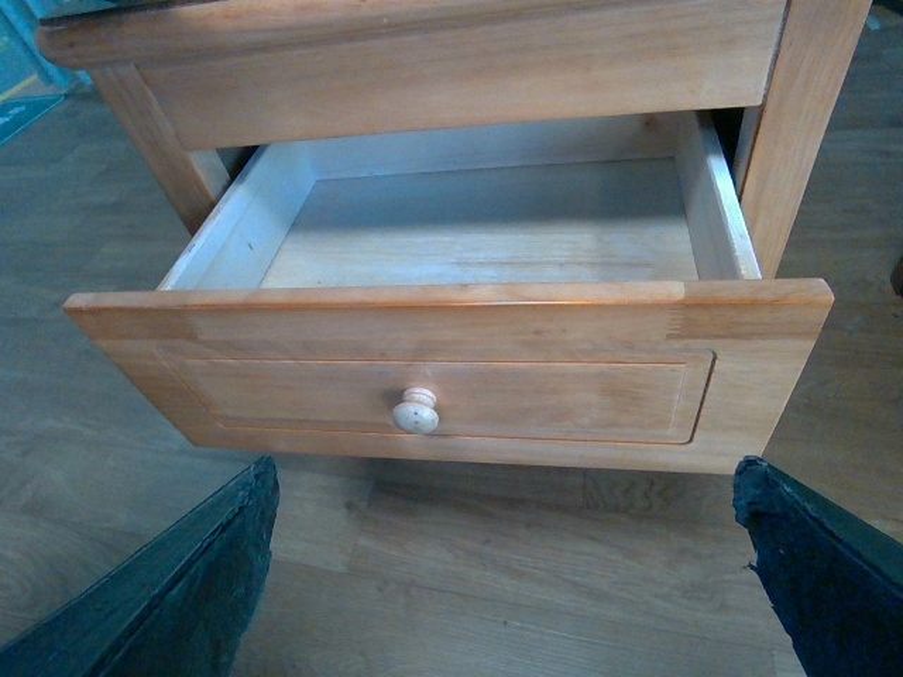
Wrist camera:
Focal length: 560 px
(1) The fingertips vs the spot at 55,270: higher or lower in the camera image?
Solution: Lower.
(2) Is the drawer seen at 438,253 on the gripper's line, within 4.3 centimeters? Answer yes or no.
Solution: No.
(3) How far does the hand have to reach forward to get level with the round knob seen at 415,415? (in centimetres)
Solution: 15.8
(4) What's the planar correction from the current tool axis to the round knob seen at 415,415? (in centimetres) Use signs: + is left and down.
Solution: (2.7, 10.7)
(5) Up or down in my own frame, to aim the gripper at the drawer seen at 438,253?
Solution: down
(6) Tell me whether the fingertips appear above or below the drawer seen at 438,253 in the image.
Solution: Below.
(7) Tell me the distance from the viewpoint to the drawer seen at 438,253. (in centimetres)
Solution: 44.9
